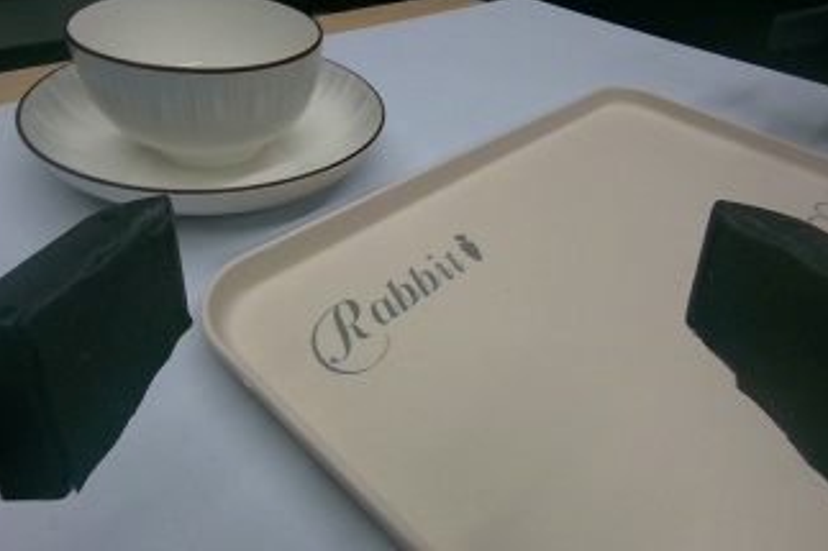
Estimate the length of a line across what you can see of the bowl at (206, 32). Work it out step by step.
Physical size ≈ 10.0 cm
Edges: (80, 78), (316, 78)
Apparent size = 316 - 80 = 236 px
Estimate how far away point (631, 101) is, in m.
0.420
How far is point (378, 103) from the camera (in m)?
0.308
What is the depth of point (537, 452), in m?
0.173
